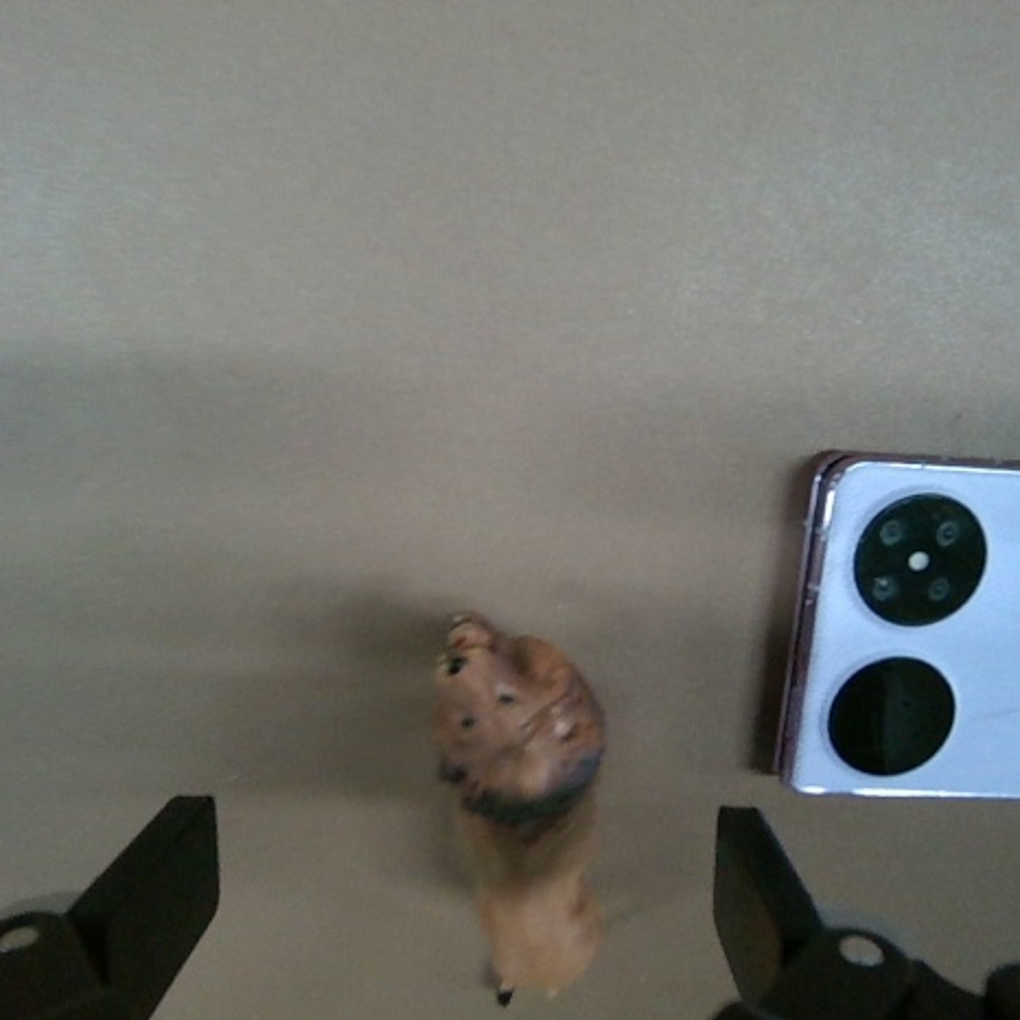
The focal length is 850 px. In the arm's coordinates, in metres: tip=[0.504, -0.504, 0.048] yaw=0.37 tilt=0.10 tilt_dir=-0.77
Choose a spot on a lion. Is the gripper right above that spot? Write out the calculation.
Lion: pixel (519, 800)
Going straight down, the gripper lands at: (470, 799)
Gap right in the picture ≈ 0.011 m
Gap up in the picture ≈ 0.001 m
Picture right, in the arm's axes = (cos(yaw), sin(yaw)) = (cos(0.37), sin(0.37)) = (0.932, 0.362)
Picture up, in the arm's axes = (-sin(yaw), cos(yaw)) = (-0.362, 0.932)
Move = gap right · picture right + gap up · picture up = 0.011 · (0.932, 0.362) + 0.001 · (-0.362, 0.932) = (0.010, 0.005) m
Goal = tip + move = (0.504, -0.504) + (0.010, 0.005) = (0.514, -0.499) m
Length of the move = √(0.010² + 0.005²) = 0.011 m
Lined up (within 0.02 m)? 0.011 < 0.02, so yes
